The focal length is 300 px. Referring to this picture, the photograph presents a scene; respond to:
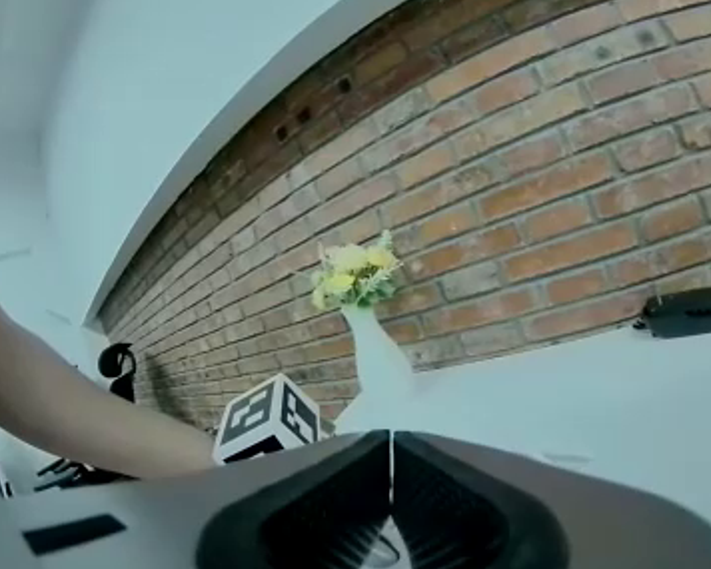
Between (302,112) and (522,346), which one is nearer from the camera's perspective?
(522,346)

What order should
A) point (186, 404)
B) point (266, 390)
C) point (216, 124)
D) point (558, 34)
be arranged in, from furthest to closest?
point (186, 404) → point (216, 124) → point (558, 34) → point (266, 390)

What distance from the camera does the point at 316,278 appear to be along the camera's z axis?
55.3 cm

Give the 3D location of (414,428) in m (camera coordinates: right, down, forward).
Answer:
(0.086, 0.222, 0.435)

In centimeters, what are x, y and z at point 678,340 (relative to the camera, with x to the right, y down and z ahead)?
(43.8, 8.4, 27.6)

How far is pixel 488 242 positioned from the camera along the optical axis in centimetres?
48.1

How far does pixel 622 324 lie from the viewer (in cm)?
38.6

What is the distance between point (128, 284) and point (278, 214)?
1.180 metres

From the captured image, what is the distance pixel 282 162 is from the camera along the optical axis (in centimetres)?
66.9

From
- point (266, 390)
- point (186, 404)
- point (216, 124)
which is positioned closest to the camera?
point (266, 390)

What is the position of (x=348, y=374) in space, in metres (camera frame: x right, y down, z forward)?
(-0.020, 0.220, 0.730)

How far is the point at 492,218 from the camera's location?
46.6 centimetres

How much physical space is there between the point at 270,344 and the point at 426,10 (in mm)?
871

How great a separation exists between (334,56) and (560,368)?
0.714 m

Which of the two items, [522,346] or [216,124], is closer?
[522,346]

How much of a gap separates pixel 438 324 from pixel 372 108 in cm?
43.7

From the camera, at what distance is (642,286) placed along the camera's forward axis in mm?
356

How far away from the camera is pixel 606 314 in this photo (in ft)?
1.308

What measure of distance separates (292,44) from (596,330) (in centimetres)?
71.7

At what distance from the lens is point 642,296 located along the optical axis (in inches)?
14.15

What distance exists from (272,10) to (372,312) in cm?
57.7

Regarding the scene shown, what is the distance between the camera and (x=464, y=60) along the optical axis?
0.415m

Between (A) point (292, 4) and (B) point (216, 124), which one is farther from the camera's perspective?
(B) point (216, 124)
